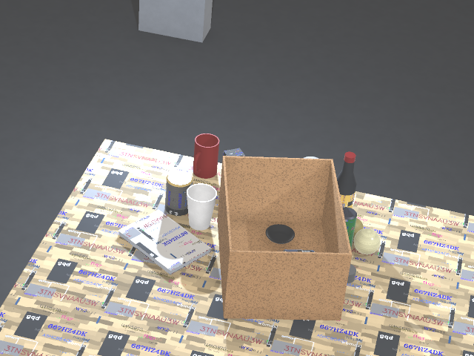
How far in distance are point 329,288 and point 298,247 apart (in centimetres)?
30.5

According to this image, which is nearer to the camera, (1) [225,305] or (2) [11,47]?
(1) [225,305]

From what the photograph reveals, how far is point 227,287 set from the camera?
2907mm

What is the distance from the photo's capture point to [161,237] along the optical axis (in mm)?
3184

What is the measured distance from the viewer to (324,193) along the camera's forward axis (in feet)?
10.654

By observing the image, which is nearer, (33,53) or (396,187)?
(396,187)

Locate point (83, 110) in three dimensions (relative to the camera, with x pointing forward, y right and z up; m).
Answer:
(4.987, -0.654, 0.285)

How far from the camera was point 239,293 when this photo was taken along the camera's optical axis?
114.99 inches

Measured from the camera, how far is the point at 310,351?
289.5 centimetres

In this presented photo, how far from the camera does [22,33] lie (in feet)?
17.941

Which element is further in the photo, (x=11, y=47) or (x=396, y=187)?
(x=11, y=47)

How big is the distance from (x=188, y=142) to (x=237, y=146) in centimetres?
20.4

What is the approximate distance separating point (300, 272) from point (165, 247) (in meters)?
0.439

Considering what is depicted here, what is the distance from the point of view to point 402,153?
4.913 meters

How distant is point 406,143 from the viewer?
497.3 cm

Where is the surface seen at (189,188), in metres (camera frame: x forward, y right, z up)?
(3.216, -0.131, -0.029)

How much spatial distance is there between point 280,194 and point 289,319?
0.406 m
